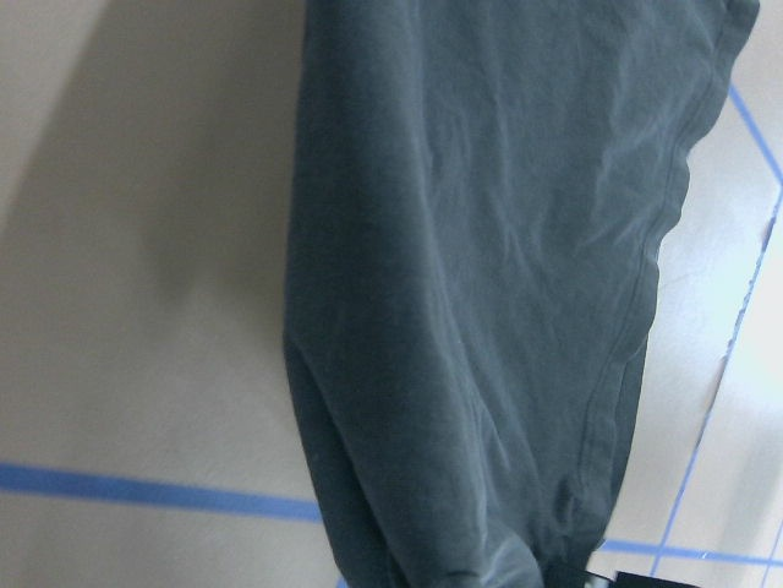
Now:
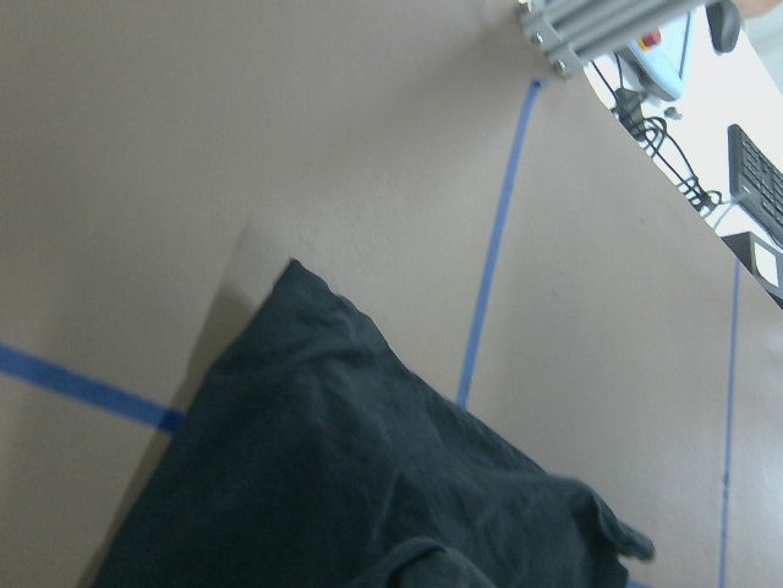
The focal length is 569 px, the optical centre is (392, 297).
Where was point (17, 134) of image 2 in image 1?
out of view
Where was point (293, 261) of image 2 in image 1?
out of view
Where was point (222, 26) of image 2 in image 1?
out of view
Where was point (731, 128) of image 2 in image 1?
out of view
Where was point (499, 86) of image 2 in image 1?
out of view
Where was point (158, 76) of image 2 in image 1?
out of view
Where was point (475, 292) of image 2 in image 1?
out of view
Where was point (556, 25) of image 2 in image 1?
out of view
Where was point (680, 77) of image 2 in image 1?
out of view
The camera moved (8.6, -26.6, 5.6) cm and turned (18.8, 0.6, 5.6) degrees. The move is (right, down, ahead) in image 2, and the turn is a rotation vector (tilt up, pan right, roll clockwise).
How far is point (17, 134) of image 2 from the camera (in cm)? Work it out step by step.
Same point in image 1: out of view, so can't triangulate
Depth ≈ 23.4 cm
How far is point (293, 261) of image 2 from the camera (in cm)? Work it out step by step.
Same point in image 1: out of view, so can't triangulate
Depth ≈ 27.6 cm
